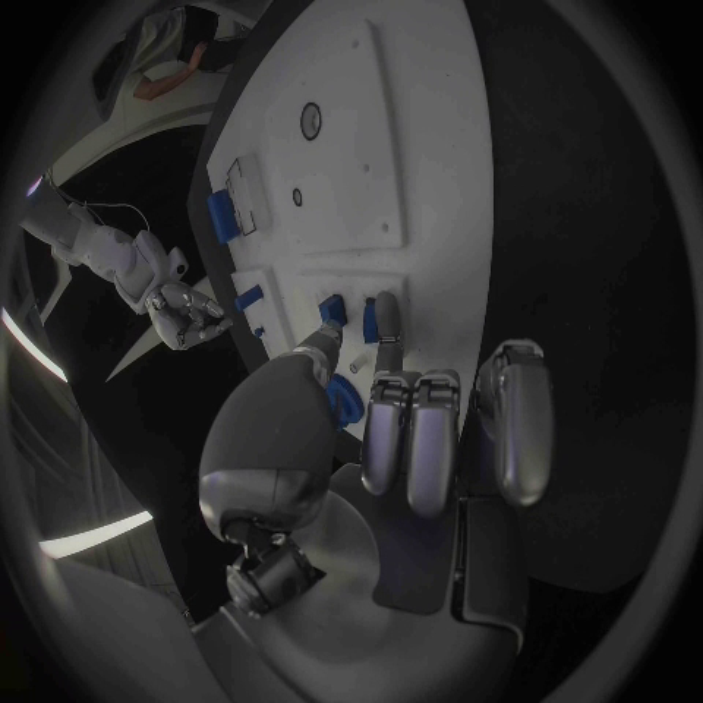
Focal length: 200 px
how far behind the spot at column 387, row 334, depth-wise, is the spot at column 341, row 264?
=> about 0.027 m
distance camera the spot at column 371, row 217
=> about 0.111 m
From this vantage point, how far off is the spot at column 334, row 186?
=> about 0.115 m
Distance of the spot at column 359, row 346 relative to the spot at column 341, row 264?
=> about 0.063 m
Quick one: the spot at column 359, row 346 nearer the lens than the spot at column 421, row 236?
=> no
